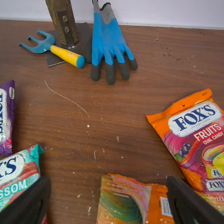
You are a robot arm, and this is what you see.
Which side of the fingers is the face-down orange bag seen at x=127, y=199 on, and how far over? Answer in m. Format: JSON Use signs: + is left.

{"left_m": -0.031}

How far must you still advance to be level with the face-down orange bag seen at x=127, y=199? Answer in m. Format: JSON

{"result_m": 0.035}

